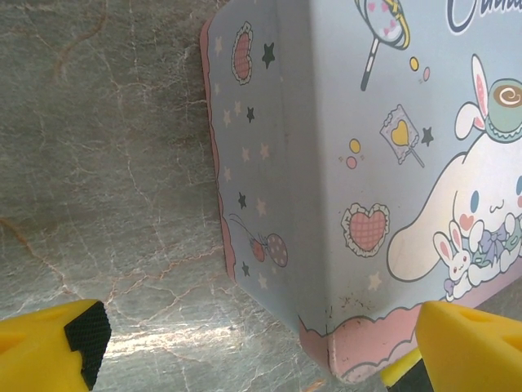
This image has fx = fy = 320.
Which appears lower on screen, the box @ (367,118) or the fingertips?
In the image, the fingertips appear lower than the box @ (367,118).

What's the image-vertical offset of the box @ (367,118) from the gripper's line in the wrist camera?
Offset is 5.5 cm up.

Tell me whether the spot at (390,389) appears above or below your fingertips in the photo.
In the photo, the spot at (390,389) is below the fingertips.

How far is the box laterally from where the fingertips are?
Around 2.7 cm to the right.

